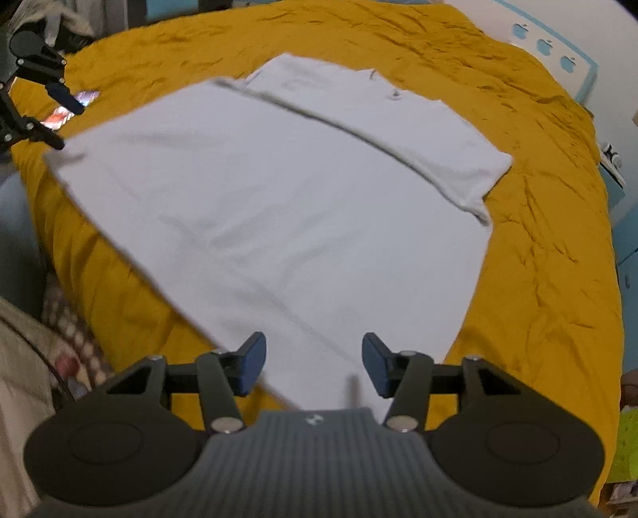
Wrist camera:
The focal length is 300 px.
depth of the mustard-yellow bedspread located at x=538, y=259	32.2 cm
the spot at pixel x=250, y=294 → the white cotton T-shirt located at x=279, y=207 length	9.9 cm
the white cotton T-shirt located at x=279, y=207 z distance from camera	27.4 cm
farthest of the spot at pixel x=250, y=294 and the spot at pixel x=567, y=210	the spot at pixel x=567, y=210
